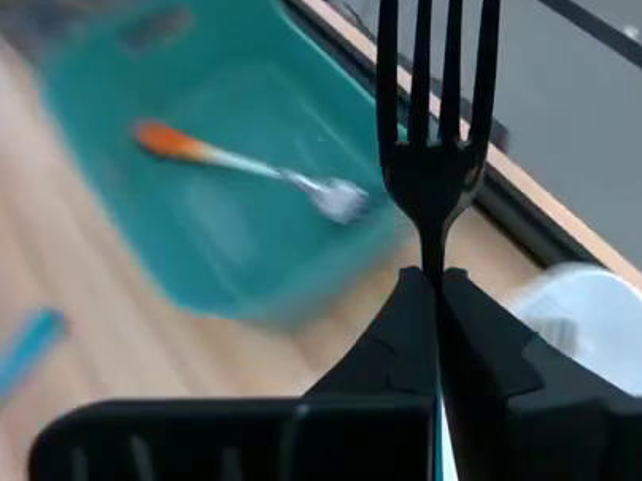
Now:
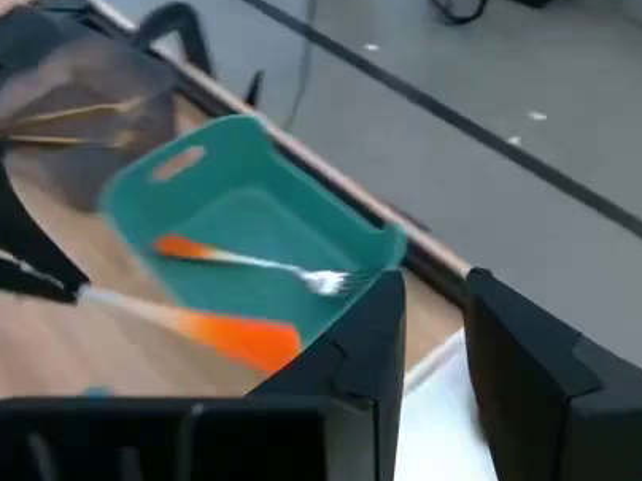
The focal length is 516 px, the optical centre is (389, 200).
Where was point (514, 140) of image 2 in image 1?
[630, 32]
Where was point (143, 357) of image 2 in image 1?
[108, 275]
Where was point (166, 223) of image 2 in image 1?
[149, 106]
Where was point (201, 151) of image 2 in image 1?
[189, 9]
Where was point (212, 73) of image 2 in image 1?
out of view
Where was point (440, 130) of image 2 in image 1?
[542, 18]
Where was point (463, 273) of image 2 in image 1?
[532, 202]
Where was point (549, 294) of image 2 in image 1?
out of view
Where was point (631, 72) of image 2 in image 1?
out of view
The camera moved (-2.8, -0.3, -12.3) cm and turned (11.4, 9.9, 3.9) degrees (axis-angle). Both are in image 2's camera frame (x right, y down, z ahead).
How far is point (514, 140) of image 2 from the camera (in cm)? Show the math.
Match in image 1: (630, 32)
Lens distortion: small
With the camera's turn undone = (630, 32) rotated by (-11.4, -9.9, -3.9) degrees = (513, 135)
Disparity in y = 135 − 140 = -5 px, too small to triangulate
Estimated depth ≈ 178.9 cm
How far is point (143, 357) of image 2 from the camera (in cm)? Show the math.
Match in image 1: (108, 275)
Lens distortion: small
With the camera's turn undone = (108, 275) rotated by (-11.4, -9.9, -3.9) degrees = (-32, 428)
Disparity in x = -32 − 143 = -175 px
Pixels from centre = -32 − 389 = -421 px
Depth = (focal length × move right − pixels from centre × move ahead) ÷ disparity = (516 × (-2.8) − (-421) × (-12.3)) ÷ (-175) = (-1444.8 − 5178.3) ÷ (-175) = -6623.1 ÷ (-175) = 37.8 cm
